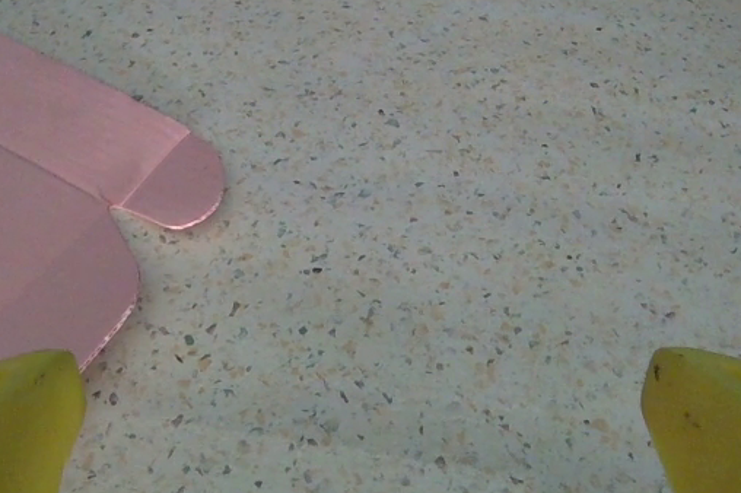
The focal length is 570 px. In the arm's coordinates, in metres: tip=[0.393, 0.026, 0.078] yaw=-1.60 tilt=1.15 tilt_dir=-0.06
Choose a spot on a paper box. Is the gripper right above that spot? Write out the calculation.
Paper box: at (0, 206)
Where the gripper would land: (341, 472)
Offset right in the image ≈ -0.115 m
Offset up in the image ≈ 0.078 m
Image right, in the arm's axes = (cos(yaw), sin(yaw)) = (cos(-1.60), sin(-1.60)) = (-0.029, -1.000)
Image up, in the arm's axes = (-sin(yaw), cos(yaw)) = (1.000, -0.029)
Move = offset right * image right + offset up * image up = -0.115 * (-0.029, -1.000) + 0.078 * (1.000, -0.029) = (0.081, 0.113) m
Target = tip + move = (0.393, 0.026) + (0.081, 0.113) = (0.474, 0.139) m
Distance to move = sqrt(0.081^2 + 0.113^2) = 0.139 m
Lined up (within 0.02 m)? 0.139 >= 0.02, so no
